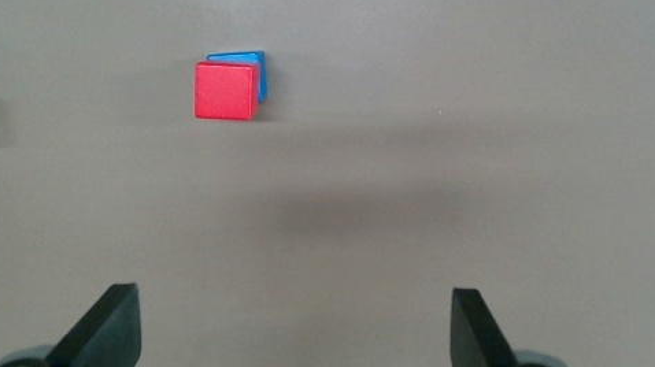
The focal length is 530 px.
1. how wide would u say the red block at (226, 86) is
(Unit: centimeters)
5.4 cm.
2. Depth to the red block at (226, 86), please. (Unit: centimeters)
45.6 cm.
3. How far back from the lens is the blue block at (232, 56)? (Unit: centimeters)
50.5 cm.
